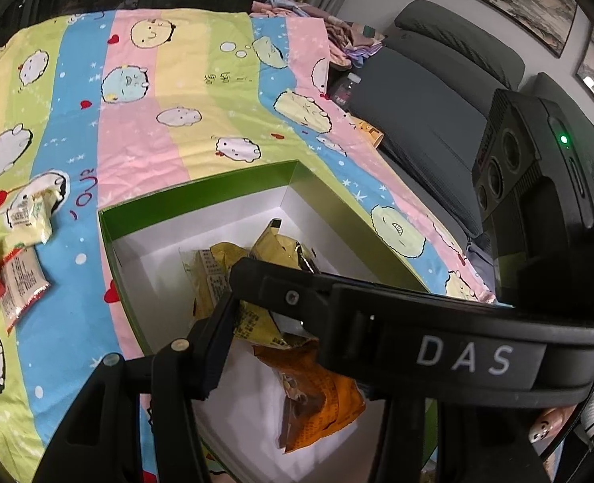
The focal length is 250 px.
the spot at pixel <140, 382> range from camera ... 6.2 cm
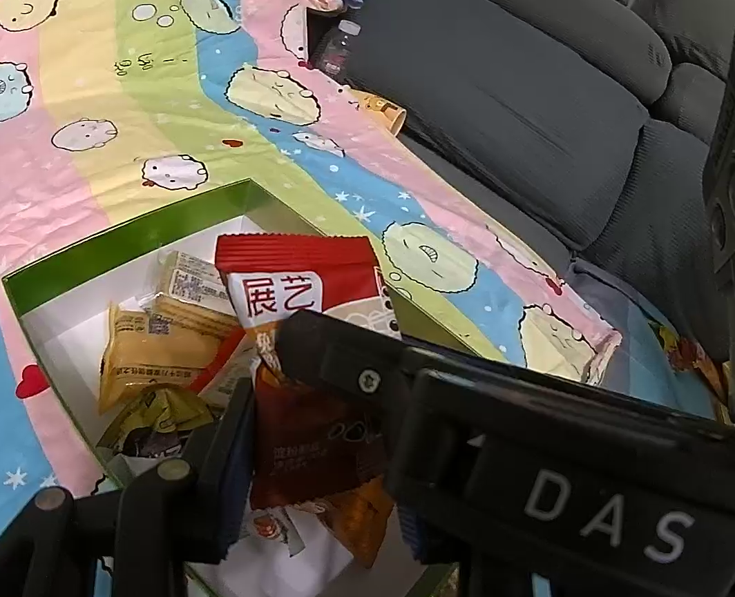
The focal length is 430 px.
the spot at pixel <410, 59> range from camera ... 68.0 cm
